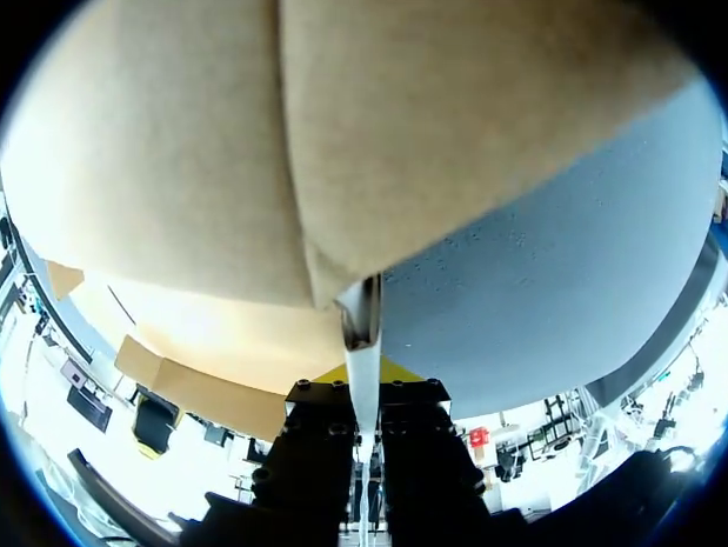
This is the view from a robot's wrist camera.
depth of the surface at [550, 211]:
83 mm
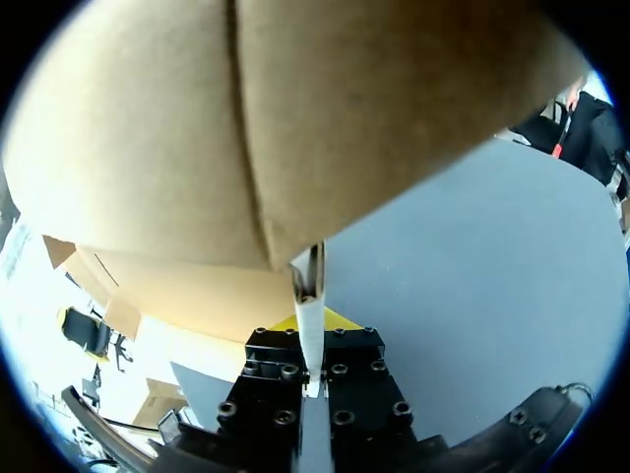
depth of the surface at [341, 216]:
48 mm
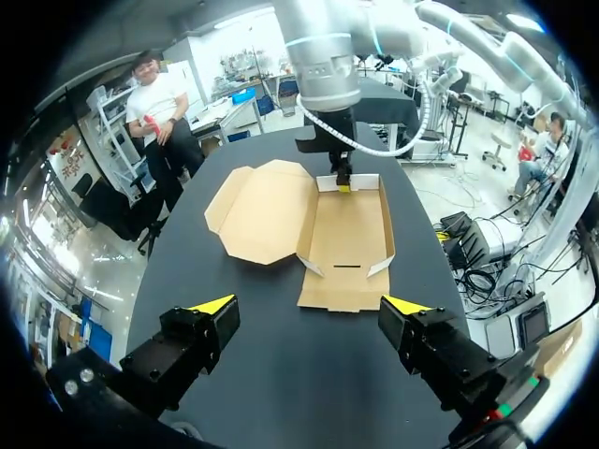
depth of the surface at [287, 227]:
333 mm
